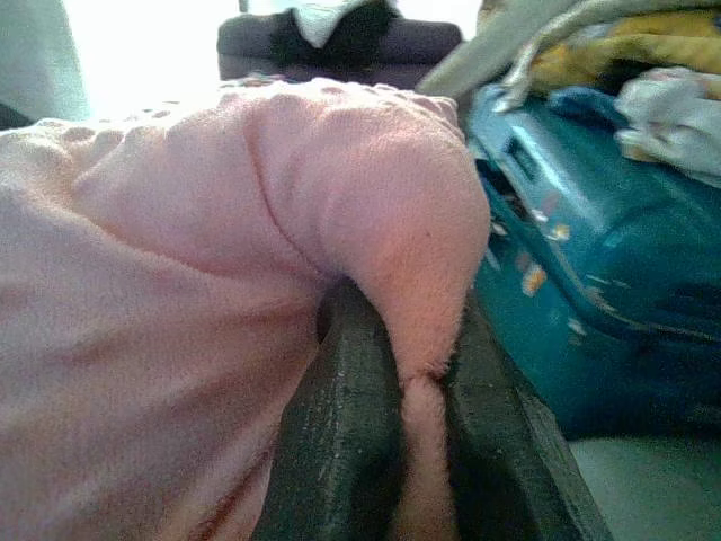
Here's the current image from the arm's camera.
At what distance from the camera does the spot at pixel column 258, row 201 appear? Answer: The camera is separated from the spot at pixel column 258, row 201 by 0.098 metres.
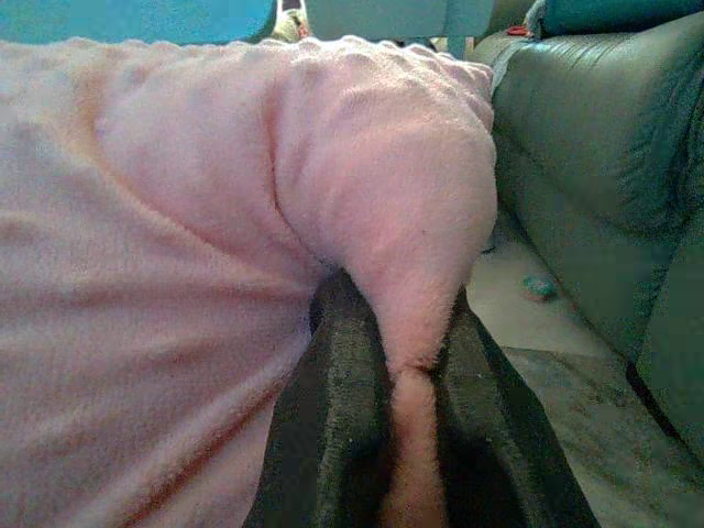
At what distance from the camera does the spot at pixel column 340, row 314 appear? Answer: The camera is separated from the spot at pixel column 340, row 314 by 0.071 metres.
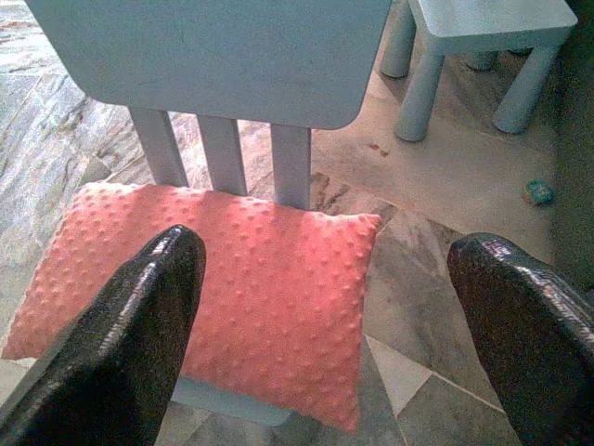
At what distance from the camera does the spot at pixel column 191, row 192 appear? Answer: The camera is separated from the spot at pixel column 191, row 192 by 0.485 metres.
